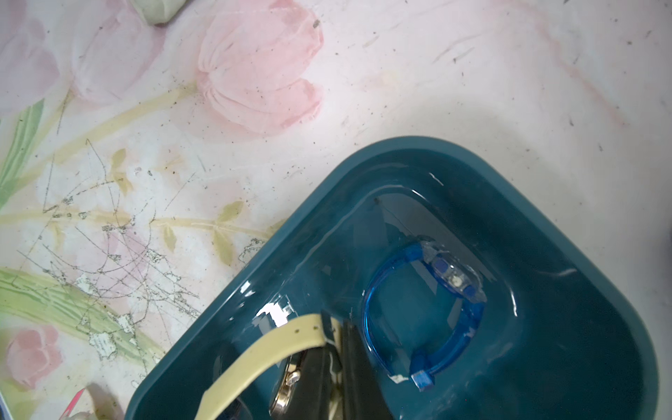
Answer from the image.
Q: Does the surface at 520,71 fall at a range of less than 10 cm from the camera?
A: No
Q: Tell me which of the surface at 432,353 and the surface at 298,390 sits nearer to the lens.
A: Between the surface at 432,353 and the surface at 298,390, the one that comes first in depth is the surface at 298,390.
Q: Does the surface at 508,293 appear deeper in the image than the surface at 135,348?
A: No
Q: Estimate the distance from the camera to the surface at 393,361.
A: The camera is separated from the surface at 393,361 by 16.8 cm.
